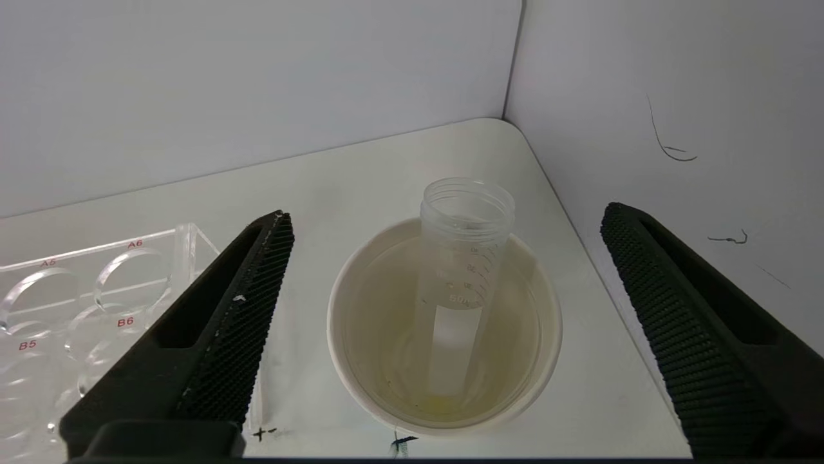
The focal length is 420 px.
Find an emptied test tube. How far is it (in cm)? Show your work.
Pixel: (450, 337)
Endpoints: (418, 286), (494, 291)
Size in pixels = sqrt((494 - 418)^2 + (291 - 286)^2) = 76 px
Real size: about 2.8 cm
Distance from the camera = focal length * real size / size in pixels = 420 * 2.8 / 76 = 15.5 cm
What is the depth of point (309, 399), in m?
0.213
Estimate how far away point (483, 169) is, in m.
0.288
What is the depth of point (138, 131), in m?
0.251
